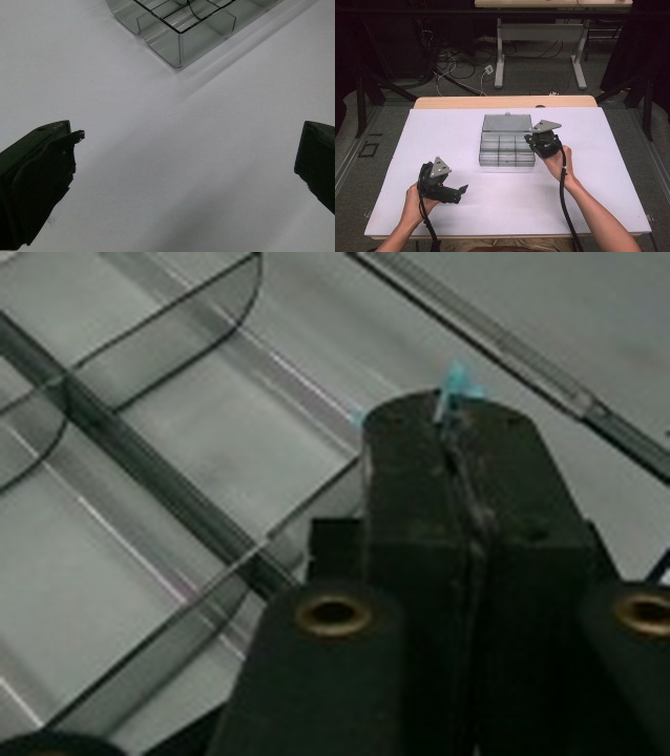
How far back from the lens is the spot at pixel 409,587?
That's 7.9 centimetres.
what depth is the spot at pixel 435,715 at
The depth is 8.2 centimetres.
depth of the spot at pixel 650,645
6.8 centimetres.
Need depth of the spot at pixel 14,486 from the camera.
Around 20.6 centimetres.
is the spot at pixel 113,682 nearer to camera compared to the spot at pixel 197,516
yes
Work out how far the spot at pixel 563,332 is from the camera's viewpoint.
About 25.4 centimetres from the camera.
